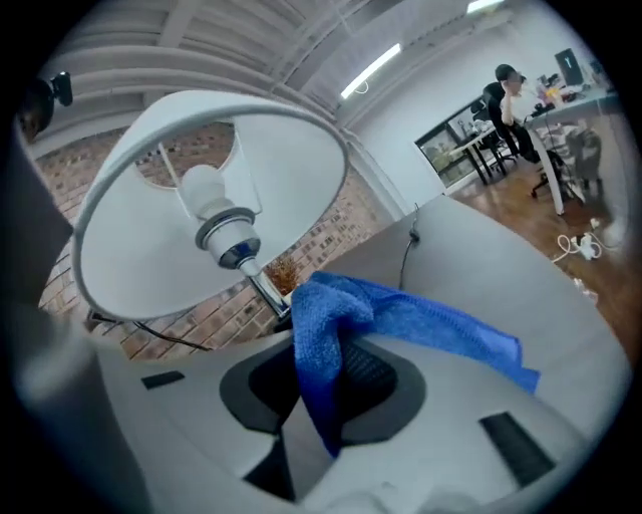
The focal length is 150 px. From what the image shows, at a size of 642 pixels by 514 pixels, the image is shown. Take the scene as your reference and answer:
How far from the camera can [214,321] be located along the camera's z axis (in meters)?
0.494

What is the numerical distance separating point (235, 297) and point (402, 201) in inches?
138.12

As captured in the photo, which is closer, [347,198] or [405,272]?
[405,272]

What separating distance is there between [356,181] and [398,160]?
1.157 m

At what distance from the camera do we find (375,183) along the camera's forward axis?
3.233m

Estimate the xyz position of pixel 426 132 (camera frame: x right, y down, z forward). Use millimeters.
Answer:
(2182, -2547, 2237)

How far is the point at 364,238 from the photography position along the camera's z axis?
5.670 feet

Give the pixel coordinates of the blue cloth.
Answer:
(402, 316)

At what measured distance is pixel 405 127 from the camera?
2383mm

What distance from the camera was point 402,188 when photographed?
9.820 feet

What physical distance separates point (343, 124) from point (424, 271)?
3316 millimetres

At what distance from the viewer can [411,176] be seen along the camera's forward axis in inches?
110.20

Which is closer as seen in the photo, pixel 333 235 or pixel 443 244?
pixel 443 244

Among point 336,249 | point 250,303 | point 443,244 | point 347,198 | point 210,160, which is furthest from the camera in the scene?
point 347,198

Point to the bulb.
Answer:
[207, 190]

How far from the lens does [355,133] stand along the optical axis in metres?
2.862

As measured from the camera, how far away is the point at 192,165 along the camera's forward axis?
0.673 m

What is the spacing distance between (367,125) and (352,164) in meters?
0.948

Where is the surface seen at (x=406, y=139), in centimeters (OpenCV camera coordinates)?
(180.2, -245.1, 249.1)
